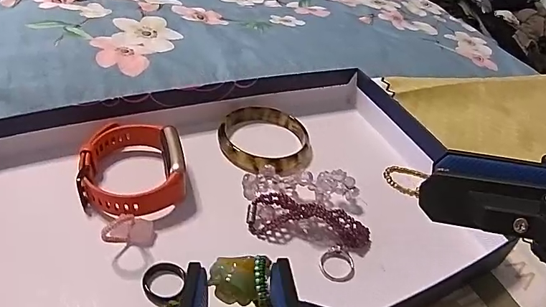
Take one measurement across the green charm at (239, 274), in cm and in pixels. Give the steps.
Actual span ≈ 1.4 cm
Edge pixels: (239, 257), (239, 305)
Span in the image = 305 − 257 = 48 px
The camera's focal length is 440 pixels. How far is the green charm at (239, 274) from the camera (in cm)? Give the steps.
Depth = focal length × actual span / span in the image = 440 × 1.4 / 48 = 12.8 cm
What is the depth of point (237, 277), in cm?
12.2
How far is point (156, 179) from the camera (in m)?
0.264
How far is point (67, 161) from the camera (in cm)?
26.8
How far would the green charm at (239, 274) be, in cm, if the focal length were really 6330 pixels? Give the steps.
Depth = focal length × actual span / span in the image = 6330 × 1.4 / 48 = 184.6 cm
